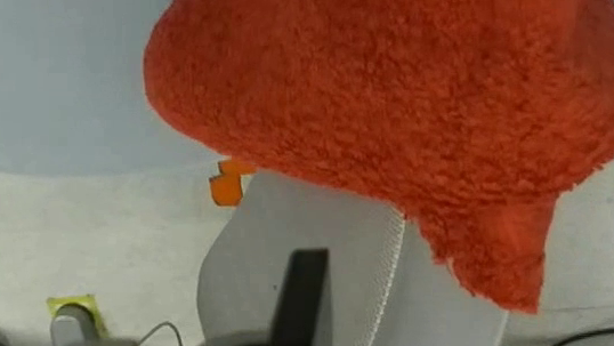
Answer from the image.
The direct distance between the terry towel near [397, 49] and point [477, 232] works out to 2.4 inches.
The estimated distance from point [111, 14] to point [372, 72] is 19.4 inches.
Of point [69, 296] and point [387, 153], the one nearer the lens is point [387, 153].
The depth gap between the terry towel near [397, 49] and the farther point [129, 57] is 18.5 inches.
Point [393, 257] appears at a camera distance of 11.9 inches.
